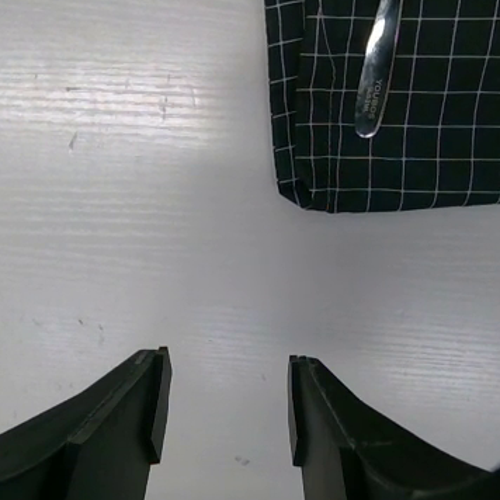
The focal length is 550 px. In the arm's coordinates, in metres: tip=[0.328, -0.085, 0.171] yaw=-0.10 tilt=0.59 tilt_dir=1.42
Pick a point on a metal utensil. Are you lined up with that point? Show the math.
Metal utensil: at (385, 28)
Spot straight below the gripper: (227, 249)
Gap right in the image: about 0.074 m
Gap up in the image: about 0.109 m
Image right, in the arm's axes = (cos(yaw), sin(yaw)) = (cos(-0.10), sin(-0.10)) = (0.995, -0.100)
Image up, in the arm's axes = (-sin(yaw), cos(yaw)) = (0.100, 0.995)
Move = gap right * image right + gap up * image up = 0.074 * (0.995, -0.100) + 0.109 * (0.100, 0.995) = (0.085, 0.101) m
Goal = tip + move = (0.328, -0.085) + (0.085, 0.101) = (0.413, 0.016) m
Length of the move = sqrt(0.085^2 + 0.101^2) = 0.132 m
Lined up (within 0.02 m)? 0.132 >= 0.02, so no
